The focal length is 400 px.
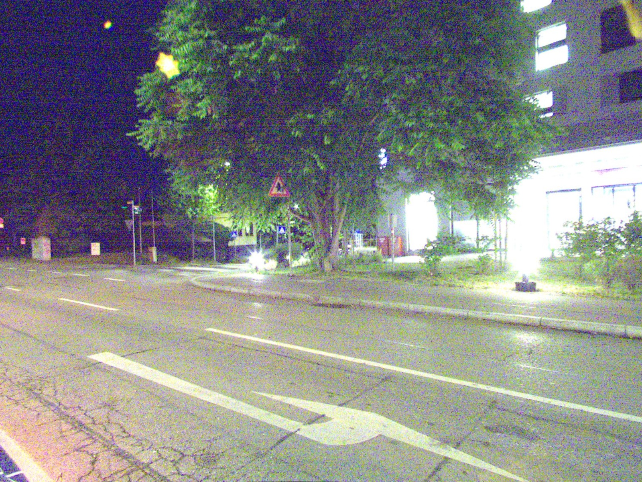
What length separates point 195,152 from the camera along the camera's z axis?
11.5m

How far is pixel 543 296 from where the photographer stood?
321 inches

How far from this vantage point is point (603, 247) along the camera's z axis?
10.6m

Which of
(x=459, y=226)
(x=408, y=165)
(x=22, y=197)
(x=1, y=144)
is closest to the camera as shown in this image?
(x=408, y=165)

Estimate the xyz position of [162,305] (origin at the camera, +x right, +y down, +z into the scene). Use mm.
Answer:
(-3560, 1408, 8815)

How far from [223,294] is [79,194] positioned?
1150 inches

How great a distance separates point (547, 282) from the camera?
9.93 meters

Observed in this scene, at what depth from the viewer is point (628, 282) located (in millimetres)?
9627

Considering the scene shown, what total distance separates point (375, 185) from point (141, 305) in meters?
6.52

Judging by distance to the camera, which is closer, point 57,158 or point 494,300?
point 494,300

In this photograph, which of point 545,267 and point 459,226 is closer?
point 545,267

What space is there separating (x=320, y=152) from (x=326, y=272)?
4499 mm

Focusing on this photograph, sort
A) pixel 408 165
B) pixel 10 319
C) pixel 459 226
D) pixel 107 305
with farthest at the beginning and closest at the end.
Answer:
1. pixel 459 226
2. pixel 408 165
3. pixel 107 305
4. pixel 10 319

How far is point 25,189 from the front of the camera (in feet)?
84.9

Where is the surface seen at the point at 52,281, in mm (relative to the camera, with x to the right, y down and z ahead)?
(-10049, 1476, 14454)

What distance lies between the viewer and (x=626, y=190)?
17.6m

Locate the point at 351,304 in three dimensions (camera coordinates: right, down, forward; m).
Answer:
(0.64, 1.30, 8.52)

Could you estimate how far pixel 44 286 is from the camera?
12.7 metres

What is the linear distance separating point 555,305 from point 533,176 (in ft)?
20.3

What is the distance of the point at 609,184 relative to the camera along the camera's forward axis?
17887 mm

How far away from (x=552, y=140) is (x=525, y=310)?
15.1ft

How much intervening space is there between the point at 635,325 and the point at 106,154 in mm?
33241

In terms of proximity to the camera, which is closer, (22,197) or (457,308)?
(457,308)
